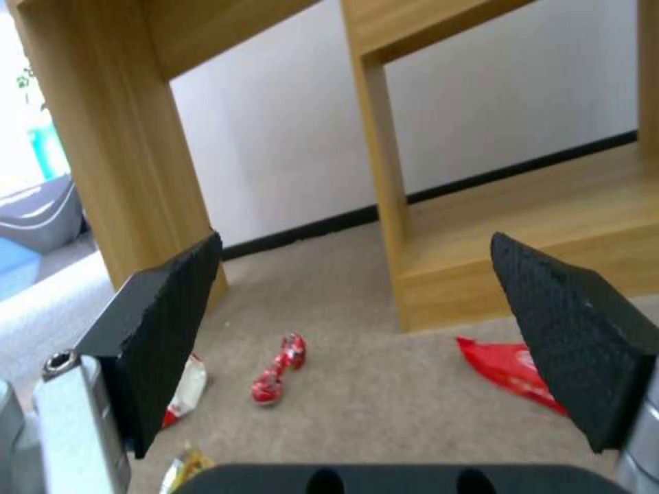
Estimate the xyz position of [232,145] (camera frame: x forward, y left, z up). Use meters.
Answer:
(1.346, 0.399, 0.301)

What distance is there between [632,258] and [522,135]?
0.66m

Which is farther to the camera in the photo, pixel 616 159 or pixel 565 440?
pixel 616 159

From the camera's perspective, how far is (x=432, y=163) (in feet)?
3.86

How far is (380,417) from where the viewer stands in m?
0.51

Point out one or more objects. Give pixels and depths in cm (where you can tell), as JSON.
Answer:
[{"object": "long red wrapper", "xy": [509, 374], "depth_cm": 47.8}, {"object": "twisted red wrapper", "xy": [278, 368], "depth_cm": 64.3}, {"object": "red paper cup", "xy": [184, 390]}]

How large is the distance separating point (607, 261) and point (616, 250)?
0.02 meters

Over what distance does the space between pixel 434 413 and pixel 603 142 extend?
0.98 metres

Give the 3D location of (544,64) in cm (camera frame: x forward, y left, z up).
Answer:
(101.8, -65.8, 41.5)

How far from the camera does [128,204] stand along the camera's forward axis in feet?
2.97

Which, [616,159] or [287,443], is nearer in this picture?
[287,443]

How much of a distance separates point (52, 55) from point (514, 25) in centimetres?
123.9

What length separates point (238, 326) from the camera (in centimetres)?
86.1

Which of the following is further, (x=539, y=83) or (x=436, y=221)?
(x=539, y=83)

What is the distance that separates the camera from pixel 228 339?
0.82 m

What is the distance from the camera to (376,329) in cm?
68.2

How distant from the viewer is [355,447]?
1.553 feet

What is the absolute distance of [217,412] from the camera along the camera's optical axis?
2.019 feet
